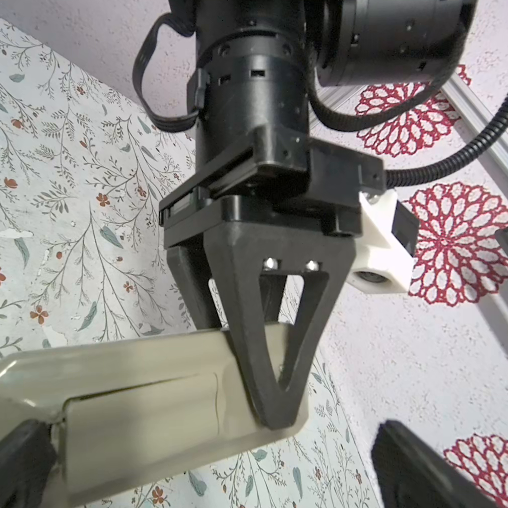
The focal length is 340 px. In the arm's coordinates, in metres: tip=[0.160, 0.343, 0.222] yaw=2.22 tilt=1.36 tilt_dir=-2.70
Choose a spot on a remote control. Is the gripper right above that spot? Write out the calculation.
Remote control: at (142, 402)
Where the gripper would land: (148, 465)
Gap right in the picture ≈ -0.010 m
Gap up in the picture ≈ 0.014 m
Picture right, in the arm's axes = (cos(yaw), sin(yaw)) = (cos(2.22), sin(2.22)) = (-0.605, 0.797)
Picture up, in the arm's axes = (-sin(yaw), cos(yaw)) = (-0.797, -0.605)
Move = gap right × picture right + gap up × picture up = -0.010 × (-0.605, 0.797) + 0.014 × (-0.797, -0.605) = (-0.005, -0.016) m
Target = tip + move = (0.160, 0.343) + (-0.005, -0.016) = (0.155, 0.327) m
Distance to move = √((-0.005)² + (-0.016)²) = 0.017 m
Lined up (within 0.02 m)? 0.017 < 0.02, so yes
